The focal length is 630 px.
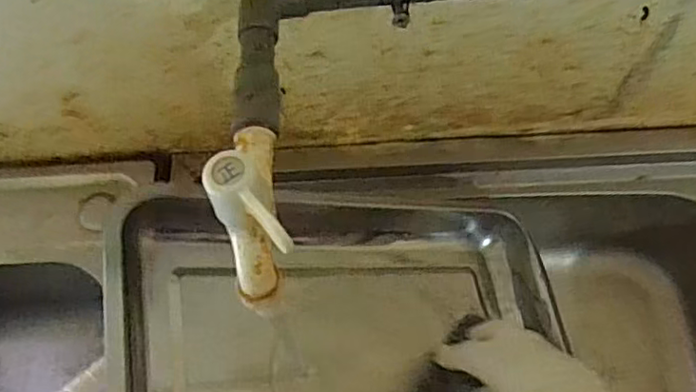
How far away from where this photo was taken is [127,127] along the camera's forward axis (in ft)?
1.904

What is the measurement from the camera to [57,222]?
60.8cm

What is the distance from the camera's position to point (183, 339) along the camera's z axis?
0.455 metres

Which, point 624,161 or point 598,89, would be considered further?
point 624,161

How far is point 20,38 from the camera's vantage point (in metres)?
0.448

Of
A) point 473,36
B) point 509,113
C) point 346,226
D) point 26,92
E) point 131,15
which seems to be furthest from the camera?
point 346,226

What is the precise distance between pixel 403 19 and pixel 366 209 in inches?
11.97

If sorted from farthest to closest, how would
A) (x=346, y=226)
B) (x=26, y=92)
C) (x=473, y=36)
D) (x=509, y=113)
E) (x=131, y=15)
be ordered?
(x=346, y=226) → (x=509, y=113) → (x=26, y=92) → (x=473, y=36) → (x=131, y=15)

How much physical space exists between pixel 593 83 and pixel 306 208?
0.302m

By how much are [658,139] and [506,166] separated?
0.152m

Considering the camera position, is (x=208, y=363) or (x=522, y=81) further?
(x=522, y=81)

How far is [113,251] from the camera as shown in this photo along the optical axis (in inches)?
16.27

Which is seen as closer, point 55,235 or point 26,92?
point 26,92

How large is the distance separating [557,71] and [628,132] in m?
0.142

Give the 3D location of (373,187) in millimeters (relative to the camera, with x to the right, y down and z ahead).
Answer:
(26, -8, 661)

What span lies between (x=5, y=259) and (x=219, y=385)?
12.24 inches

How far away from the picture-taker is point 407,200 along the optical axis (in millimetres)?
667

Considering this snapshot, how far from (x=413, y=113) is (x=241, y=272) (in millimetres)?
312

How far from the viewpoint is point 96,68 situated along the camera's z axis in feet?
1.598

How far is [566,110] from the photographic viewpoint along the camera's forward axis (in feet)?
1.910

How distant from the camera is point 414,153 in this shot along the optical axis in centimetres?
63.6

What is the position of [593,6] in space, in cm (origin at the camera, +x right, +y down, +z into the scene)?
(17.6, -13.6, 45.0)

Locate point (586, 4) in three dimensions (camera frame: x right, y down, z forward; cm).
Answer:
(17.0, -13.7, 44.9)
